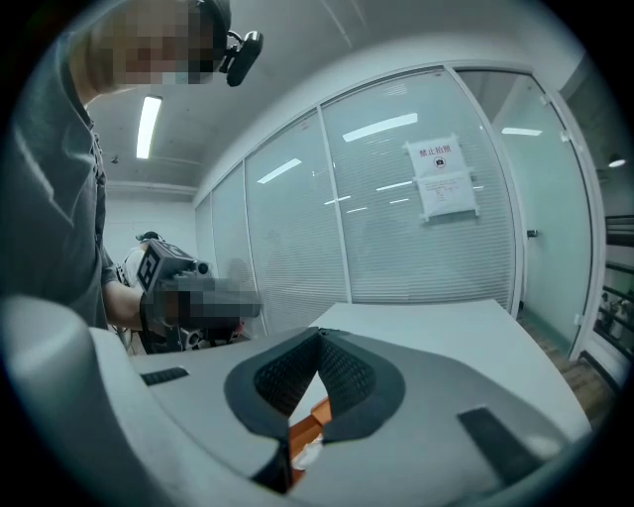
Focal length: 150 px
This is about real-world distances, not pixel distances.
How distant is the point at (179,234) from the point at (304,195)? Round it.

Approximately 11 ft.

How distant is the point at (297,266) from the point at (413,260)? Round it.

Approximately 3 ft.

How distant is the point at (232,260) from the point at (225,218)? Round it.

Approximately 2 ft.

